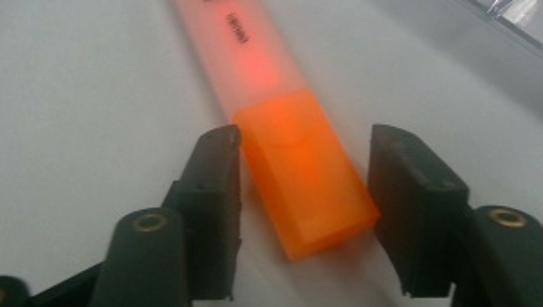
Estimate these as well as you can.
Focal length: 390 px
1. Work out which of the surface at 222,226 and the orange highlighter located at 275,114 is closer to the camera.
Should be the surface at 222,226.
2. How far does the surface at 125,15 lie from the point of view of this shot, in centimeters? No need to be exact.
Somewhere near 14 cm.
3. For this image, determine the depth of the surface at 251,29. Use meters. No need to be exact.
0.12 m.
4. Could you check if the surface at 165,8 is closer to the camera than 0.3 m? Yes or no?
yes
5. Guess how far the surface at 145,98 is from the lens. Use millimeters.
The depth is 124 mm.
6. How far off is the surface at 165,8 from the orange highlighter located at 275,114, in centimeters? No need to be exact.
About 7 cm, straight-line.
